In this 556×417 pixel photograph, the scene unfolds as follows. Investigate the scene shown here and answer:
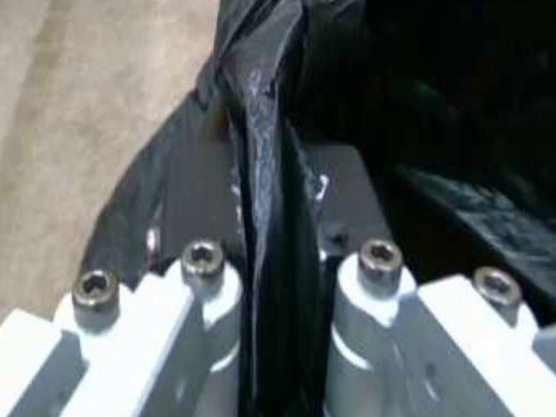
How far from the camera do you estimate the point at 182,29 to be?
0.805 m

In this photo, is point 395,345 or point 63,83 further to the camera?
point 63,83

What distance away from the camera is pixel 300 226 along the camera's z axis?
10.3 cm

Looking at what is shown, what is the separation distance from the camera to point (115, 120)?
0.691m

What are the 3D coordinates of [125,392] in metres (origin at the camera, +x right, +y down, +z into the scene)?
(-0.019, 0.017, 0.068)

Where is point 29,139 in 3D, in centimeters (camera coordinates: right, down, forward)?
(-32.6, -6.6, 67.1)

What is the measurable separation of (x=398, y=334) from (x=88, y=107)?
0.685 metres

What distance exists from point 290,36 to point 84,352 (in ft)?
0.217

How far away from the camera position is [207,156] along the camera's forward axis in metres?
0.108

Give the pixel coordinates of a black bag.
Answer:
(517, 72)

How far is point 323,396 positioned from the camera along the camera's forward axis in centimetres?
10.4

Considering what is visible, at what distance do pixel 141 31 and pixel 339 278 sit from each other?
2.541 feet

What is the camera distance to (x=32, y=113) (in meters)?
0.698

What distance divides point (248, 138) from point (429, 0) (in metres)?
0.102

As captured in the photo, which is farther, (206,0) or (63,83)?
(206,0)

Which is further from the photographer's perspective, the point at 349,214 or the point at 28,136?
the point at 28,136

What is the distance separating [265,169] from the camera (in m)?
0.105

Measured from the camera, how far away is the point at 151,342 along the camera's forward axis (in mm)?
74
